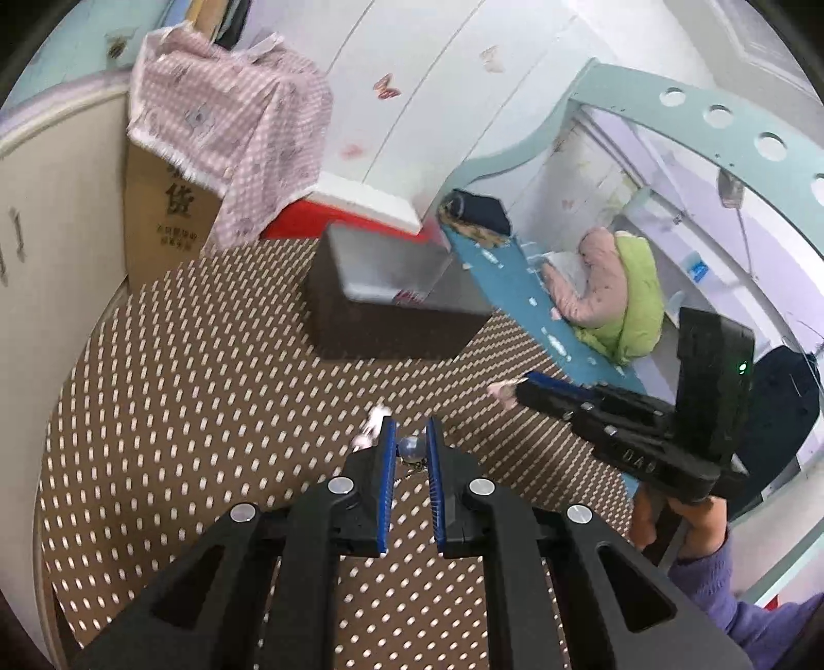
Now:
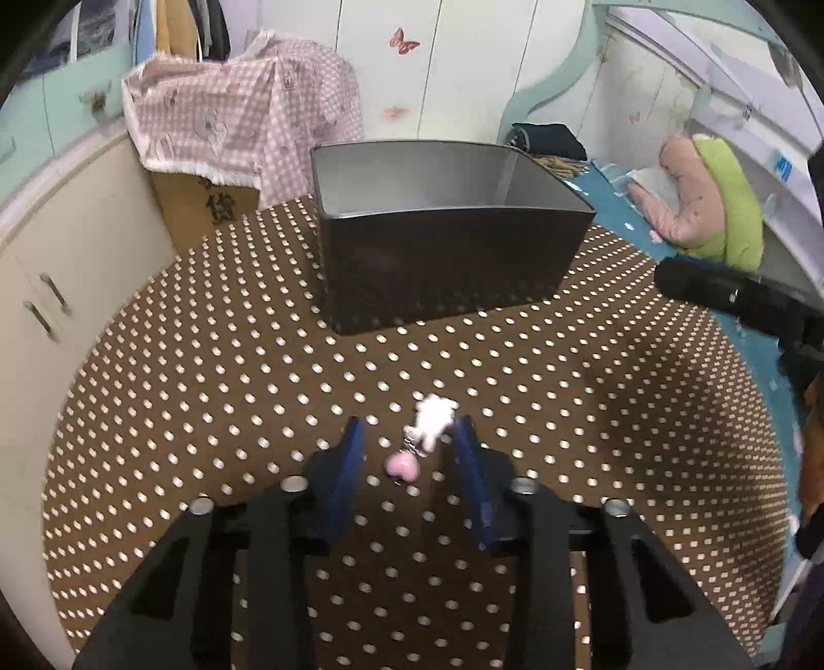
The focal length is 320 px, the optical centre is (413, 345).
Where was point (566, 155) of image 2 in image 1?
[492, 227]
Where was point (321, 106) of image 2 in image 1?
[296, 131]
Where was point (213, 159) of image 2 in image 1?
[192, 152]
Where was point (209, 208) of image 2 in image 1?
[168, 196]
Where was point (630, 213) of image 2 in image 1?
[537, 290]
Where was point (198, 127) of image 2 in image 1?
[190, 115]
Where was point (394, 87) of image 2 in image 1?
[361, 127]
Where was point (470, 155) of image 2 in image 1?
[423, 250]
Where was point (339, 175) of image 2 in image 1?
[336, 244]
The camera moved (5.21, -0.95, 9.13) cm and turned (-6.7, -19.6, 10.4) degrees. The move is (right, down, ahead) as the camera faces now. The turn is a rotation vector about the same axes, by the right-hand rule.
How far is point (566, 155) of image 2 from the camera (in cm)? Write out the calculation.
Same point in image 1: (492, 227)
Lens distortion: too large to triangulate
Estimated depth ≈ 107.5 cm
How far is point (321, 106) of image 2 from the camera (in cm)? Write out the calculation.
Same point in image 1: (296, 131)
Lens distortion: too large to triangulate
Estimated depth ≈ 72.2 cm
